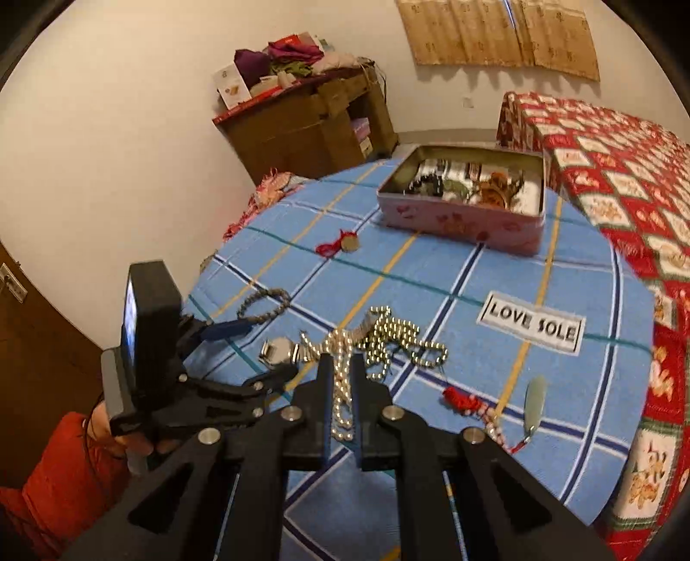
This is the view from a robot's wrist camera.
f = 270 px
> Measure the straight-line distance from pixel (435, 339) to pixel (293, 163). In cm, please. Roughly is fine.
about 130 cm
> Ranking pixel (326, 428) and pixel (145, 162) by distance from the camera, which comes out farther?
pixel (145, 162)
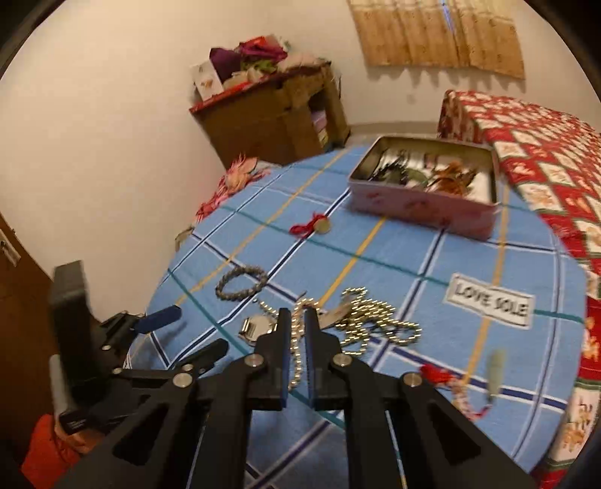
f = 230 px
> Measure the straight-line distance from pixel (217, 81) to pixel (476, 342). In cm, please. Roughly is fine.
about 152 cm
> Ranking pixel (217, 81) and pixel (198, 299) by distance from the camera, which comes out farther?
pixel (217, 81)
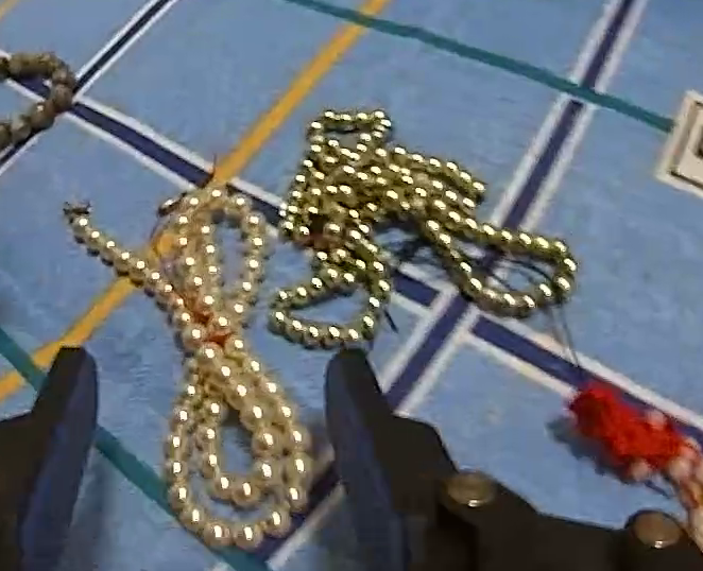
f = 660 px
> Measure the straight-line distance from pixel (501, 565) to pixel (196, 89). In cm, please. Roughly is fine.
about 18 cm
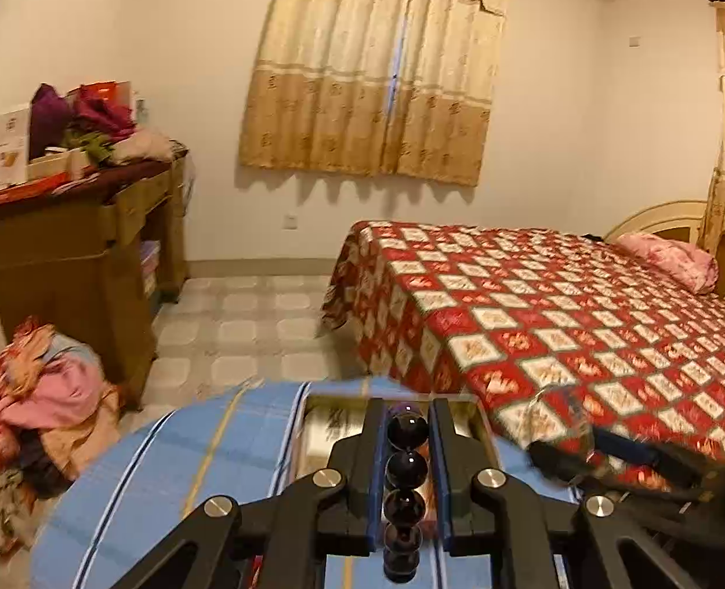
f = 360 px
> Measure the straight-line distance from pixel (643, 286) to pixel (393, 31). In cm, please. Roughly is fine.
about 190 cm
